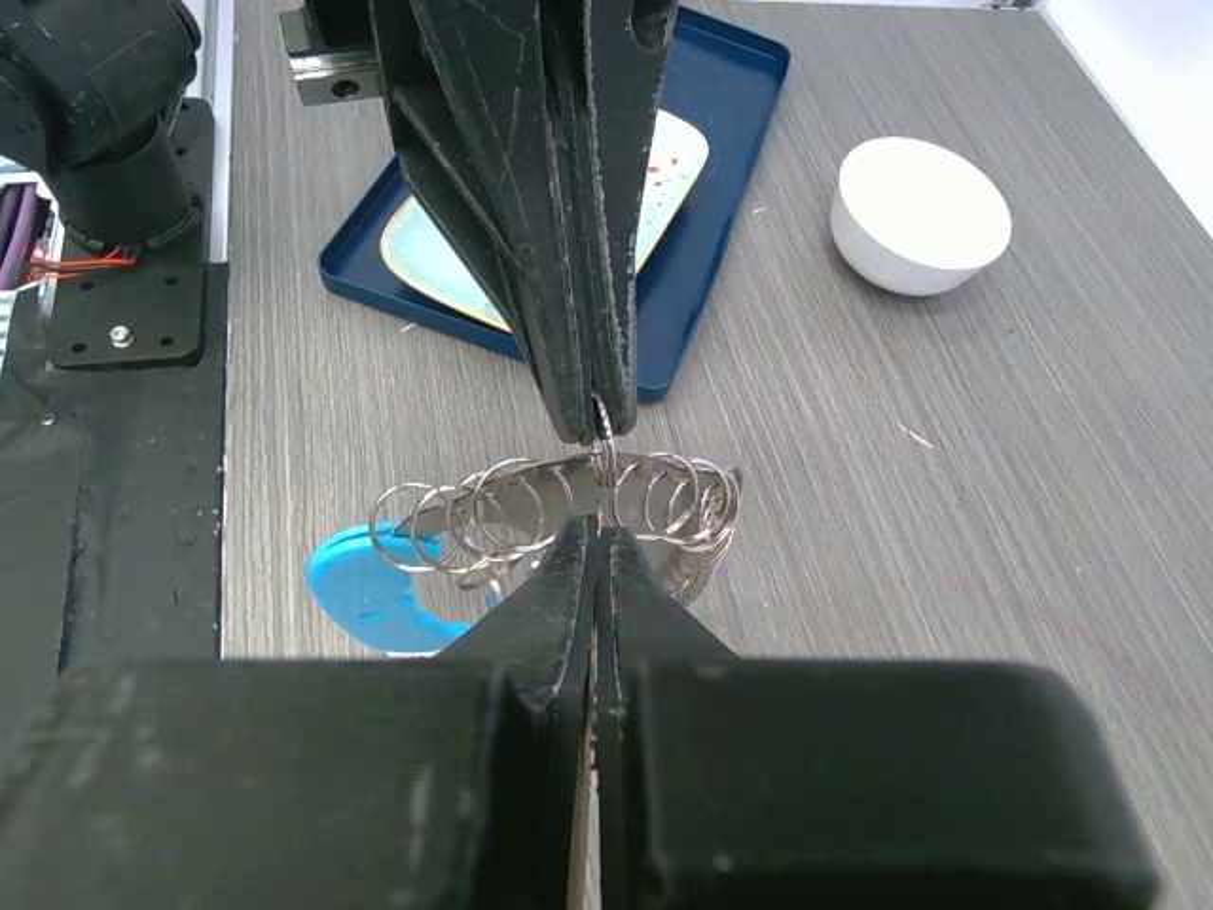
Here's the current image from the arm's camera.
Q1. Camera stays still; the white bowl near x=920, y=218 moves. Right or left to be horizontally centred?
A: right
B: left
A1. B

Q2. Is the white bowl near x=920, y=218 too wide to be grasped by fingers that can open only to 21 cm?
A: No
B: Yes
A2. A

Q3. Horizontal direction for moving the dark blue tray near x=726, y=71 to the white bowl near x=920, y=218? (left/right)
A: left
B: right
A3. B

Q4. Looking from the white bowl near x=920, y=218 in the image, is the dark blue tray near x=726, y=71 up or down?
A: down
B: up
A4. B

